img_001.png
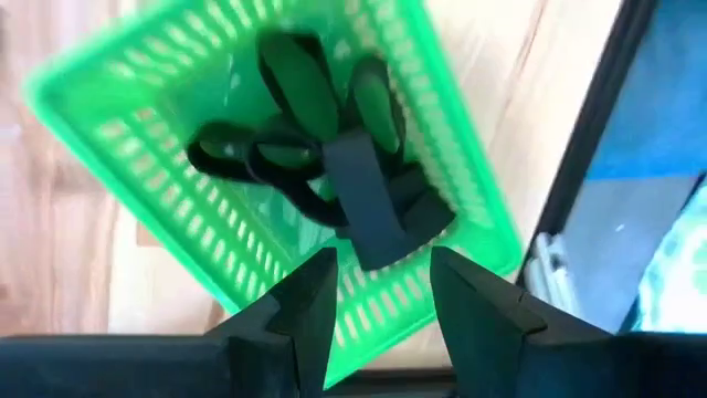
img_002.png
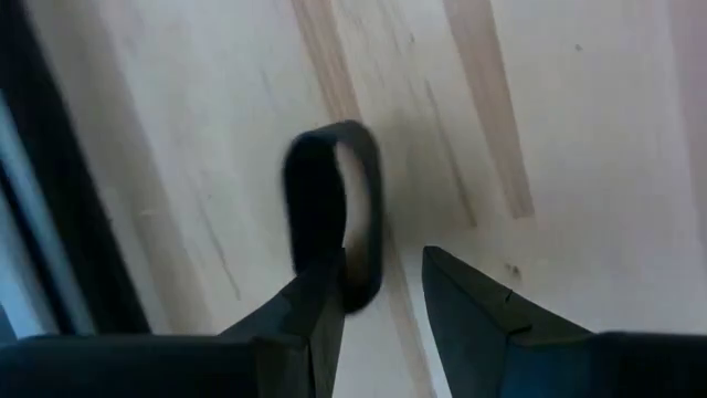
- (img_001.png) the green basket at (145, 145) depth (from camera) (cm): 13
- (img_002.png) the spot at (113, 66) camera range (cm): 12
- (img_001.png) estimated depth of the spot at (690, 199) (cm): 138
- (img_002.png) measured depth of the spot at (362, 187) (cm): 10
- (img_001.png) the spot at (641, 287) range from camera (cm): 155
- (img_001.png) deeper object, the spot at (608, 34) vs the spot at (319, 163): spot at (608, 34)
